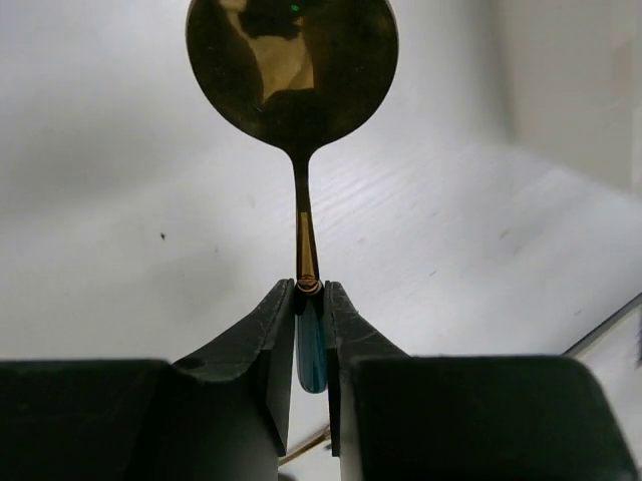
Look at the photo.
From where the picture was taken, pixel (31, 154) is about 17 centimeters away.
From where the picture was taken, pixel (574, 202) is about 35 centimeters away.
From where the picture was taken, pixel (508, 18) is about 24 centimeters away.
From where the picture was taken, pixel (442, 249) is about 30 centimeters away.
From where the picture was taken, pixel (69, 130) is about 18 centimeters away.
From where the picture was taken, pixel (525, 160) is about 30 centimeters away.
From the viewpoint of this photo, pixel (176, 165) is 20 centimeters away.
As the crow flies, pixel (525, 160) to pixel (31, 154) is 31 centimeters.
